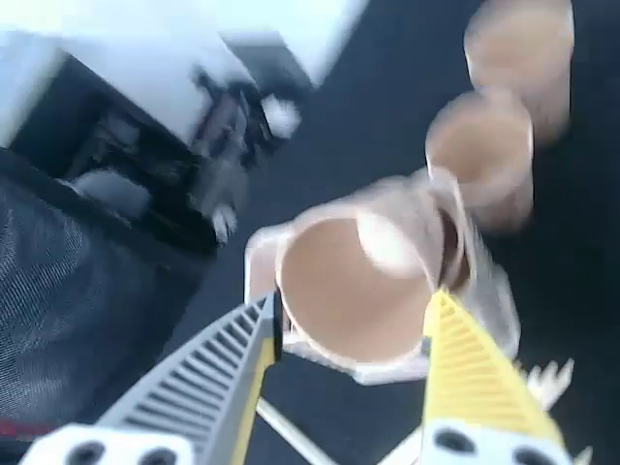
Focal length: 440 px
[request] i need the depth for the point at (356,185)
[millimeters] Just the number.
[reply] 508
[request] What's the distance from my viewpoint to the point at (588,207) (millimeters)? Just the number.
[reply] 369
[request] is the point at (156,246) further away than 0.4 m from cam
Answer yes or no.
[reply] yes
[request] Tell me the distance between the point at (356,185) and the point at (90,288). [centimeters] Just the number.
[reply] 47.5
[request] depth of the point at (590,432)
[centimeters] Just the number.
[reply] 30.5
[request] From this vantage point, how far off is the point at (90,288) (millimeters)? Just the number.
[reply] 714
